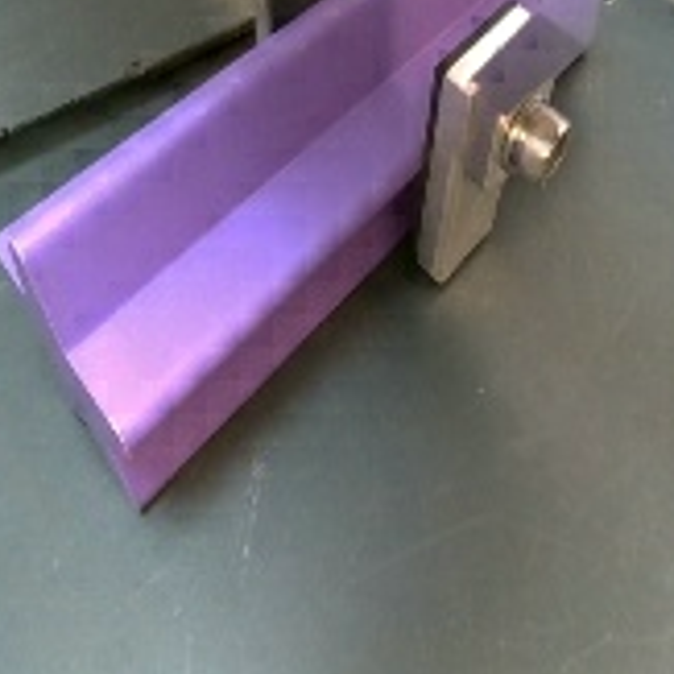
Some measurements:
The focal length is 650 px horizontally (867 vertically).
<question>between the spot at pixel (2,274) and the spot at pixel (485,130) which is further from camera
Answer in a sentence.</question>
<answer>Out of the spot at pixel (2,274) and the spot at pixel (485,130), the one further from the camera is the spot at pixel (2,274).</answer>
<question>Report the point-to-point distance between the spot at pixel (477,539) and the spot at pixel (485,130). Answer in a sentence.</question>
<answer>Measured in 3D, the distance from the spot at pixel (477,539) to the spot at pixel (485,130) is 5.3 centimetres.</answer>
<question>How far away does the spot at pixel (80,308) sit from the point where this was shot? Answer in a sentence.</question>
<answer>Seen from the camera, the spot at pixel (80,308) lies at a depth of 10.9 centimetres.</answer>
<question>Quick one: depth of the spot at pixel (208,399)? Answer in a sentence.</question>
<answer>The spot at pixel (208,399) is at a depth of 11.6 centimetres.</answer>
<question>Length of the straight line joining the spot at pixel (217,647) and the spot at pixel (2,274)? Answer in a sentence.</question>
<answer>The direct distance between the spot at pixel (217,647) and the spot at pixel (2,274) works out to 8.2 centimetres.</answer>
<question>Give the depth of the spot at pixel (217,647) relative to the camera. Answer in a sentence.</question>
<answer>From the lens, the spot at pixel (217,647) is about 10.4 centimetres away.</answer>
